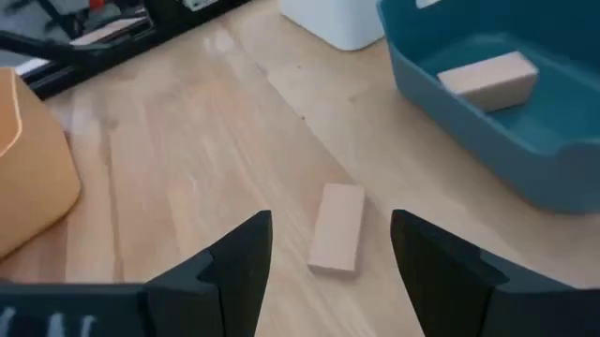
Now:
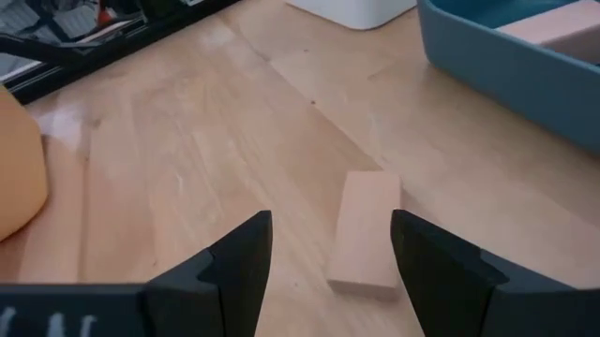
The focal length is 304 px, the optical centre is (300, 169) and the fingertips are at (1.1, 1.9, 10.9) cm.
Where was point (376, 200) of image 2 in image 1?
[346, 208]
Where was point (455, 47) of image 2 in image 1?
[413, 86]
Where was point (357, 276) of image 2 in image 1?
[328, 263]
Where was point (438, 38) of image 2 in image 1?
[401, 77]
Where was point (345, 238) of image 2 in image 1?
[321, 234]
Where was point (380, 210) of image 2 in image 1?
[348, 215]
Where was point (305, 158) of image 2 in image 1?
[294, 168]
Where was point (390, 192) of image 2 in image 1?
[356, 202]
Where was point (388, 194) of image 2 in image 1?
[354, 204]
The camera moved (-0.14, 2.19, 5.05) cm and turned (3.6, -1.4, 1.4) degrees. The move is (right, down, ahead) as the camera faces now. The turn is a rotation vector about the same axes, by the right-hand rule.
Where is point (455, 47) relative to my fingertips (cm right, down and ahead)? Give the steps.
In image 1: (413, 86)
Lens distortion: small
With the camera's turn undone = (413, 86) rotated by (-3.6, 1.4, -1.4) degrees = (418, 103)
Shift in y = 103 - 47 = 56 px
Pixels from centre = 103 - 169 = -66 px
Depth = (focal length * move down - pixels from centre * move ahead) / shift = (304 * 2.19 - (-66) * 5.05) / 56 = (665.76 - (-333.3)) / 56 = 999.06 / 56 = 17.8 cm
Right of the camera = (x - centre x) * depth / focal length = (455 - 300) * 17.8 / 304 = 9.1 cm
Down from the camera = (y - centre y) * depth / focal length = (47 - 169) * 17.8 / 304 = -7.1 cm
From the fingertips = (right, down, depth) - fingertips = (9.1, -7.1, 17.8) - (1.1, 1.9, 10.9) = (8.0, -9.0, 6.9) cm
Between the fingers? no
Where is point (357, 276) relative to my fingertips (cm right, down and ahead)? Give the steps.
In image 1: (328, 263)
Lens distortion: small
With the camera's turn undone = (328, 263) rotated by (-3.6, 1.4, -1.4) degrees = (339, 284)
Shift in x = 339 - 357 = -18 px
Pixels from centre = 339 - 300 = 39 px
Depth = (focal length * move right - pixels from centre * move ahead) / shift = (304 * (-0.14) - 39 * 5.05) / (-18) = (-42.56 - 196.95) / (-18) = -239.51 / (-18) = 13.3 cm
Right of the camera = (x - centre x) * depth / focal length = (357 - 300) * 13.3 / 304 = 2.5 cm
Down from the camera = (y - centre y) * depth / focal length = (276 - 169) * 13.3 / 304 = 4.7 cm
From the fingertips = (right, down, depth) - fingertips = (2.5, 4.7, 13.3) - (1.1, 1.9, 10.9) = (1.4, 2.8, 2.4) cm
Between the fingers? no
